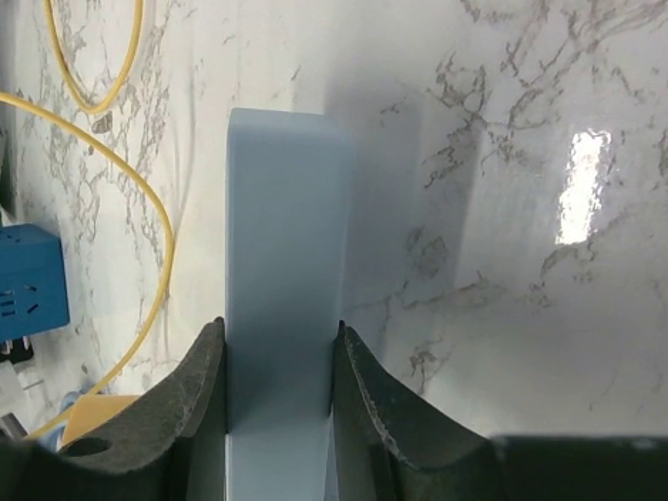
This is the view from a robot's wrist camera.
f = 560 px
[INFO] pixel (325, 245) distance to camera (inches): 4.8
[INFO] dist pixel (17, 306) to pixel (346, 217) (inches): 11.2
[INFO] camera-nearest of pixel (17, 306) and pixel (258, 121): pixel (258, 121)
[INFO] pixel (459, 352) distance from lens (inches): 5.7
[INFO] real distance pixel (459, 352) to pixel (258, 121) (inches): 3.0
